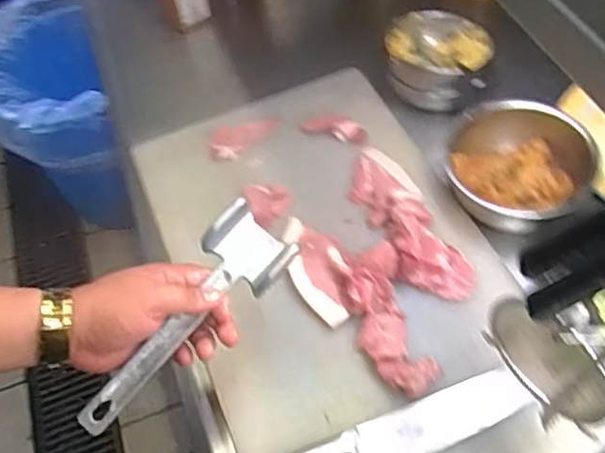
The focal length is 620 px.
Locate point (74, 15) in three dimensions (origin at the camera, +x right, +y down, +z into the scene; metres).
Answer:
(-0.634, -0.588, 1.717)

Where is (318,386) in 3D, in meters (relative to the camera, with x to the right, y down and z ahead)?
(0.016, 0.165, 0.650)

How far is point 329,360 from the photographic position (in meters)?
0.666

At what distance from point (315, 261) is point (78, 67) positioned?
4.040ft

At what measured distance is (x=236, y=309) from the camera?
686 mm

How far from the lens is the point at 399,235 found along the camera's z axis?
713mm

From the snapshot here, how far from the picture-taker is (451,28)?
0.905 meters

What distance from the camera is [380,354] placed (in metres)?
0.648

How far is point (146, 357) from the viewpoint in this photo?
1.803ft

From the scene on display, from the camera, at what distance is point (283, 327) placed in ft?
2.247

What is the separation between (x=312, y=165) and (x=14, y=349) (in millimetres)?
457

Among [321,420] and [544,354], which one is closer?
[544,354]

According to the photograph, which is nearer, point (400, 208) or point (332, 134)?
point (400, 208)

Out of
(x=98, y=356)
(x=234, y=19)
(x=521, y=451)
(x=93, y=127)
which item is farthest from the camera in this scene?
(x=93, y=127)

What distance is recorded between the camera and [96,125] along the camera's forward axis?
1495 millimetres

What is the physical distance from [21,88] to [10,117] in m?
0.134

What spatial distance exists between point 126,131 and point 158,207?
0.503 metres

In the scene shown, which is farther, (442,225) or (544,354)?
(442,225)

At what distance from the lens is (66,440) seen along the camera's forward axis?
3.110 feet

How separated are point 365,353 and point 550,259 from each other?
1.115ft

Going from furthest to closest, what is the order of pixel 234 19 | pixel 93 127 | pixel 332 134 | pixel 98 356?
pixel 93 127 → pixel 234 19 → pixel 332 134 → pixel 98 356

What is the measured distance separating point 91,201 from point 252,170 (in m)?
0.950

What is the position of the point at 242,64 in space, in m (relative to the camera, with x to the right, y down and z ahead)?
(-0.112, -0.302, 1.149)
